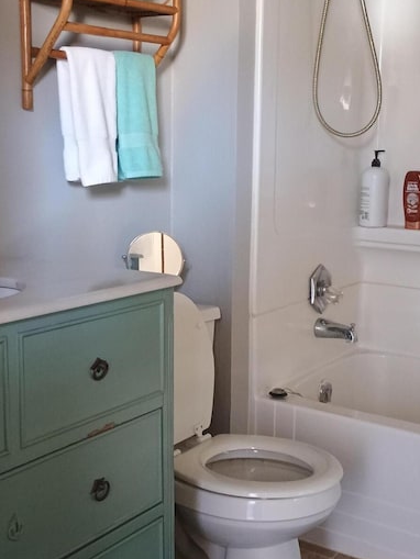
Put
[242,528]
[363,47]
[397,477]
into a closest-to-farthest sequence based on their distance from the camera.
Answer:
1. [242,528]
2. [397,477]
3. [363,47]

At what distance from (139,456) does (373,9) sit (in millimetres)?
2083

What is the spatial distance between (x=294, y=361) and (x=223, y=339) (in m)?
0.40

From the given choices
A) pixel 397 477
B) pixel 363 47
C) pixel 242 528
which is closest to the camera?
pixel 242 528

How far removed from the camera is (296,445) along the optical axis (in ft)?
7.30

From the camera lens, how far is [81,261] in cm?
223

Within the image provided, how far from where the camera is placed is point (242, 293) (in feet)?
8.06

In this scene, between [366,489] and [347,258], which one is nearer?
[366,489]

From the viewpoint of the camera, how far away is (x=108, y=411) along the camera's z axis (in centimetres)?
157

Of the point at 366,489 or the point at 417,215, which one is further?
the point at 417,215

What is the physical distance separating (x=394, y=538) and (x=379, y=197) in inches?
49.1

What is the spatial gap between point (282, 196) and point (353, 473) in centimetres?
89

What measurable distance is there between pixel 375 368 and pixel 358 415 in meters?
0.70

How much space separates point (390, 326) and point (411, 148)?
0.69 metres

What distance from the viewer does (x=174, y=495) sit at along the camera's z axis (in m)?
1.91

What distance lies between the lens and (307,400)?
2581 mm

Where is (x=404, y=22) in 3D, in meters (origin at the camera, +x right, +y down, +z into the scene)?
(0.72, -0.96, 3.01)

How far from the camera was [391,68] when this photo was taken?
10.1 ft

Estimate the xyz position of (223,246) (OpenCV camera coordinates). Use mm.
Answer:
(41, -98, 2409)

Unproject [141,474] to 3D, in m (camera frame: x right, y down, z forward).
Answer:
(-0.14, 0.40, 1.67)

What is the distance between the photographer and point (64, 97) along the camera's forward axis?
6.71 feet

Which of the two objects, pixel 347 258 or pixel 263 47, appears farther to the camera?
pixel 347 258

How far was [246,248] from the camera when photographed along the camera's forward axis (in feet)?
8.11
